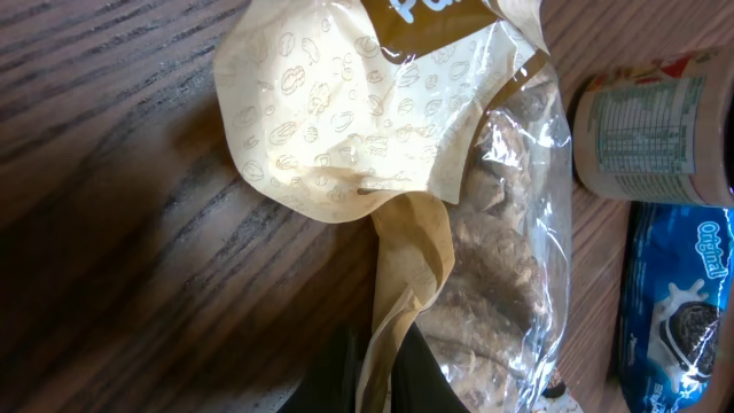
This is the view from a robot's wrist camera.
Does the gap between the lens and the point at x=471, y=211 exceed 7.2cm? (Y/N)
Y

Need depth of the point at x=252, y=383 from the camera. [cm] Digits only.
11.5

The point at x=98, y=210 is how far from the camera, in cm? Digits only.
9.1

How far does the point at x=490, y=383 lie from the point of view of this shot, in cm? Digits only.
11.4

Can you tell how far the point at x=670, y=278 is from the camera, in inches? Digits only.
8.4

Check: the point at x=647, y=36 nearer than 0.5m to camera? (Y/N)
Y

